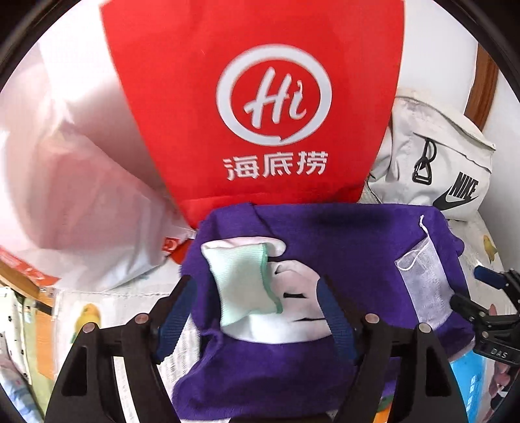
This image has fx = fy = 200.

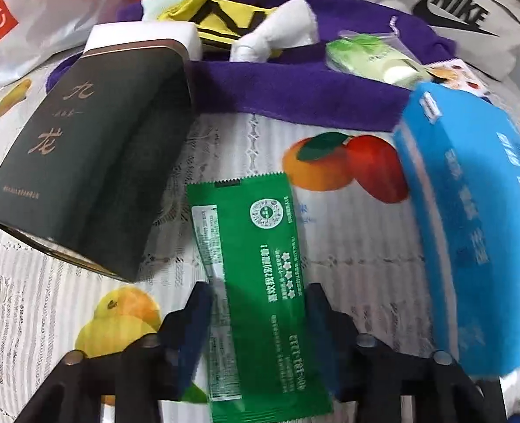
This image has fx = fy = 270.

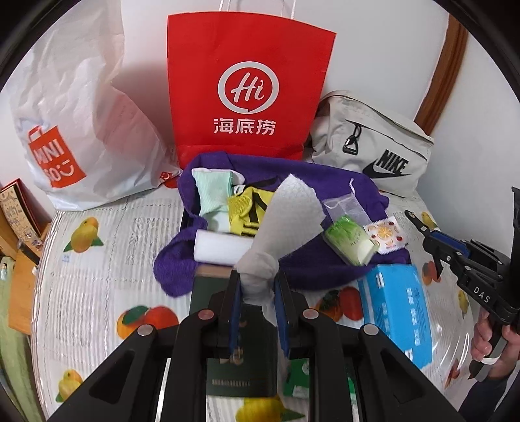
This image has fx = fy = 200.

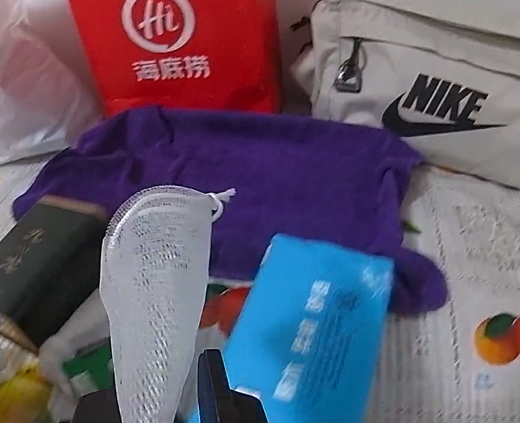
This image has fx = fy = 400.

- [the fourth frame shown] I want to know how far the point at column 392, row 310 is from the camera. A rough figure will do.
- 29 centimeters
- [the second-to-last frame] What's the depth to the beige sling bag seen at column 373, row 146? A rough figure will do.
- 32 centimeters
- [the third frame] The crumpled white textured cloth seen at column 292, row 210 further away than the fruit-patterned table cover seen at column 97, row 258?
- no
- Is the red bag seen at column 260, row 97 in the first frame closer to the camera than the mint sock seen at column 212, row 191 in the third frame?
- yes
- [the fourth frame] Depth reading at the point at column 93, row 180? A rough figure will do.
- 40 centimeters
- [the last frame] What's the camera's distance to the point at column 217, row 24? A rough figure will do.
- 41 centimeters
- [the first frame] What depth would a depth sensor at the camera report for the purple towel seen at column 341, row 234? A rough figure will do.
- 23 centimeters
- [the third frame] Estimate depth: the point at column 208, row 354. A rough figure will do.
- 7 centimeters
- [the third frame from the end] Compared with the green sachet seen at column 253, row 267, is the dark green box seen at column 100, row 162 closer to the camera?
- yes
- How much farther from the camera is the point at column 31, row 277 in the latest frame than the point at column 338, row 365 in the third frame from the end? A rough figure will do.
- 18 centimeters
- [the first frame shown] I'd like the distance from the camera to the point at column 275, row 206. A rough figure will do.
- 22 centimeters
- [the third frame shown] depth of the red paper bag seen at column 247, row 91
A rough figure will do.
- 23 centimeters
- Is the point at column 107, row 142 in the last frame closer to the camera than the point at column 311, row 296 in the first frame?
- no
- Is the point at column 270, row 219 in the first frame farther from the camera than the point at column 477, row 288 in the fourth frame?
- no
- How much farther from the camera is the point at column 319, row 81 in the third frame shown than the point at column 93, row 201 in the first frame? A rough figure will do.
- 10 centimeters
